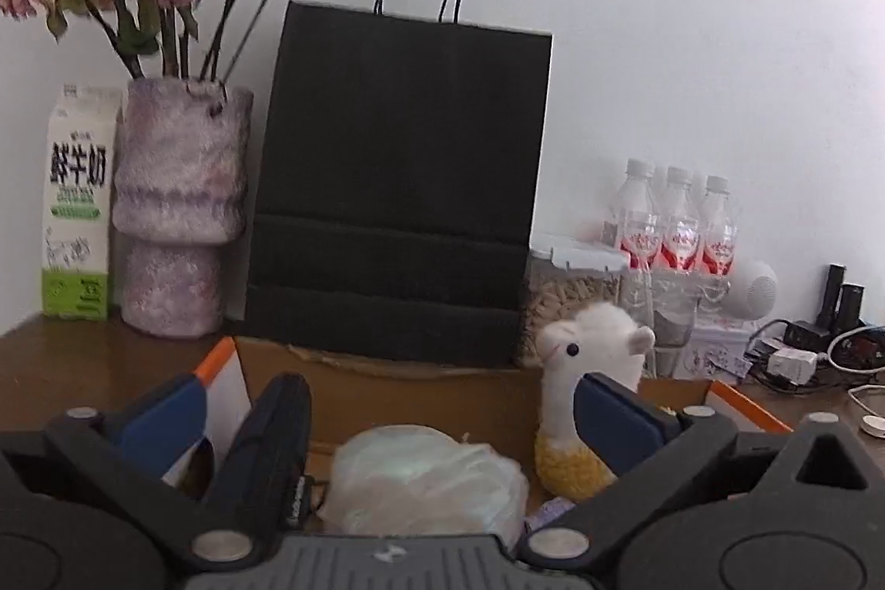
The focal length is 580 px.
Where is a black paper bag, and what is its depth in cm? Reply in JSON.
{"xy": [403, 139], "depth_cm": 51.4}
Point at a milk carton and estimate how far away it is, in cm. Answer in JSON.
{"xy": [78, 145], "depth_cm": 49.8}
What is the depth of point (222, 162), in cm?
50.7
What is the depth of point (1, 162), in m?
0.58
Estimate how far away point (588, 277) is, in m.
0.55
